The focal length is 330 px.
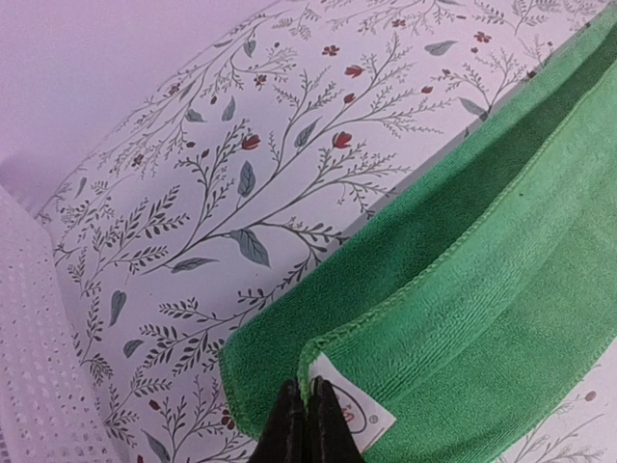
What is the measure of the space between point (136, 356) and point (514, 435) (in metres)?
0.253

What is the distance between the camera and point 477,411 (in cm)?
13.7

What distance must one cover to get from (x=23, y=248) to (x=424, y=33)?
1.359 ft

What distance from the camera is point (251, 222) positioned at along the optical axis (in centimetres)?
22.6

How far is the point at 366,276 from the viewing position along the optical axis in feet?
0.567

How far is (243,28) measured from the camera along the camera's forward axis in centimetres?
33.1

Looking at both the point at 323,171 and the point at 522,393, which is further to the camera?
the point at 323,171

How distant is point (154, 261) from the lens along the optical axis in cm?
23.9

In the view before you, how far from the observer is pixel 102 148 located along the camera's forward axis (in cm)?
32.5

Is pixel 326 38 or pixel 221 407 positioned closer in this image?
pixel 221 407

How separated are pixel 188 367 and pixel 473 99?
0.279 m

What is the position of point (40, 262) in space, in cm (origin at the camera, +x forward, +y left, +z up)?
(24.3, 25.2, -3.4)

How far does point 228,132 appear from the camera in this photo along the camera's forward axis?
0.267 m

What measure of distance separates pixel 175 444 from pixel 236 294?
0.116 meters

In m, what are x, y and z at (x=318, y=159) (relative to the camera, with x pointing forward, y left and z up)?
(0.229, -0.009, 0.048)

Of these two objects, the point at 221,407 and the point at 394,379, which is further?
the point at 221,407

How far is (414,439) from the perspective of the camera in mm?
140
